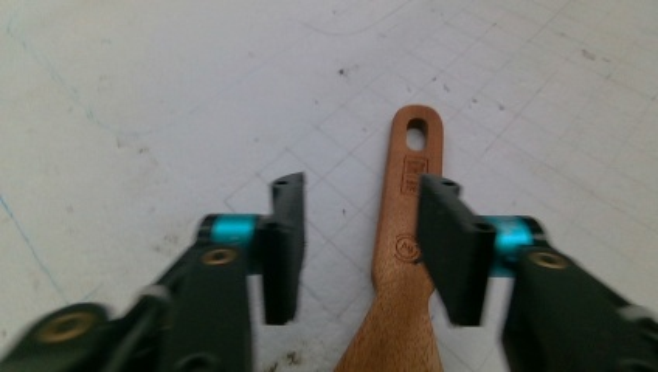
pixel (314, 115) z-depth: 7 inches
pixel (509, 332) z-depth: 3 inches
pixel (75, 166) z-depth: 6 inches
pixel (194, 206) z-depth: 6 inches
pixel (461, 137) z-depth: 7 inches
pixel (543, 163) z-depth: 6 inches
